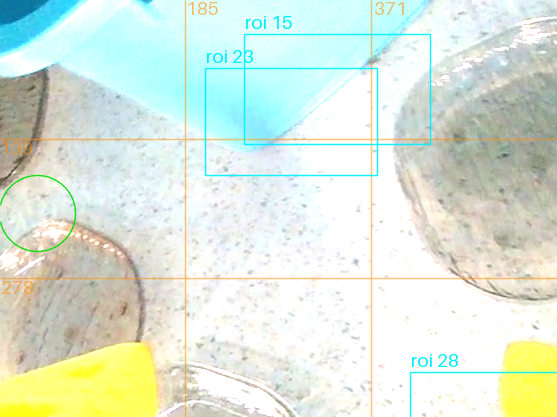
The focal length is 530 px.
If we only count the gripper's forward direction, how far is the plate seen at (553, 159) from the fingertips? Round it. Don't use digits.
seven inches
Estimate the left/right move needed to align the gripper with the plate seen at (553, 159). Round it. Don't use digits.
five inches right
